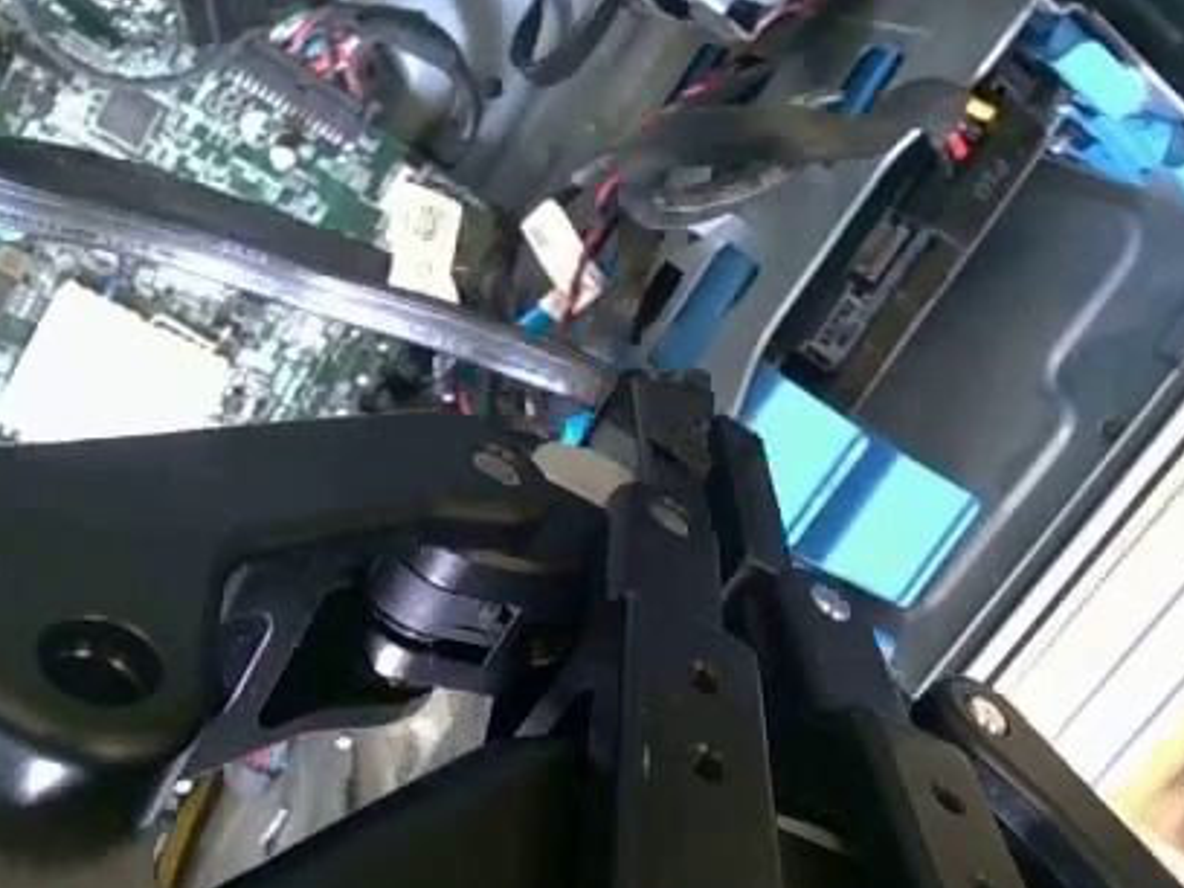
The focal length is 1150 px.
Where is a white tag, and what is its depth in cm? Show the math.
Pixel: (419, 216)
Edges: (384, 234), (457, 240)
Size in pixels = √((457 − 384)² + (240 − 234)²) = 73 px
True size ≈ 1.9 cm
Depth = focal length × true size ÷ size in pixels = 1150 × 1.9 ÷ 73 = 29.9 cm
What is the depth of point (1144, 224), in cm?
23.9
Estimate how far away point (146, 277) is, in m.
0.287
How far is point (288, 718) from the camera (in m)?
0.097
